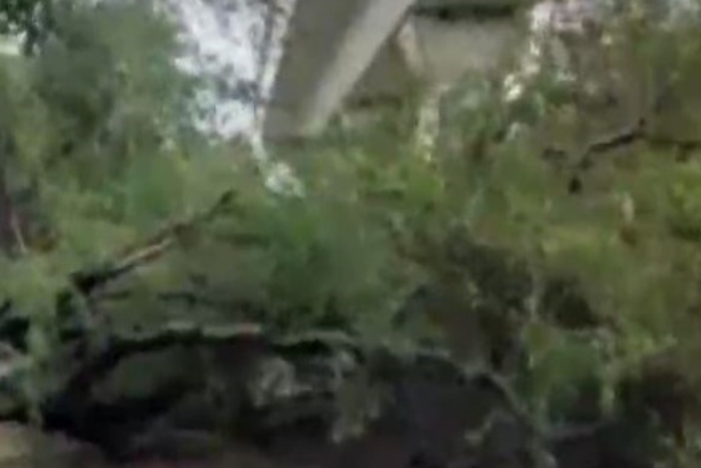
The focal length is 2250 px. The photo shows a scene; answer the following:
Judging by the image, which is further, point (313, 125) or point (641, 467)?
point (313, 125)

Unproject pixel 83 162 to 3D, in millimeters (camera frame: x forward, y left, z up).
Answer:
(10079, 1201, 323)

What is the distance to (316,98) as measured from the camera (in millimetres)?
14044

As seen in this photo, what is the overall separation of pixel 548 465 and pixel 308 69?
873cm

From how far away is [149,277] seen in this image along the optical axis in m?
7.63

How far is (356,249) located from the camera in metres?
6.38

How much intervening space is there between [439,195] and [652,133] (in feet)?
2.33

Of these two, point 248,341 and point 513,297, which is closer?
point 513,297

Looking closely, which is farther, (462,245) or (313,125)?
(313,125)

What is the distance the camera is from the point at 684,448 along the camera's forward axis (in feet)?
15.9

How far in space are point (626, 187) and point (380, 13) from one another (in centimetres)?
662

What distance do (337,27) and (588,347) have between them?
799 centimetres

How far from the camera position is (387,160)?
6316mm

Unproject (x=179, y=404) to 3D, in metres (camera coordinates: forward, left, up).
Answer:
(7.91, 0.60, -0.60)

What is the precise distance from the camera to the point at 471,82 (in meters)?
6.00

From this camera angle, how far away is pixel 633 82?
18.4ft

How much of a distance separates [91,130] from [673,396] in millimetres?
5912

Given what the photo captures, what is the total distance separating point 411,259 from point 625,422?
1012mm

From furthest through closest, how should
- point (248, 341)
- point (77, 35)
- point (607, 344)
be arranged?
point (77, 35) → point (248, 341) → point (607, 344)

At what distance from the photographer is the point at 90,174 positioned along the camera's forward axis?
9.58 meters

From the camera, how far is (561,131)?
577cm

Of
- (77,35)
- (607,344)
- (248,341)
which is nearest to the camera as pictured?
(607,344)

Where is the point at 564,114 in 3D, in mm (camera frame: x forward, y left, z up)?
(5765, -547, 306)
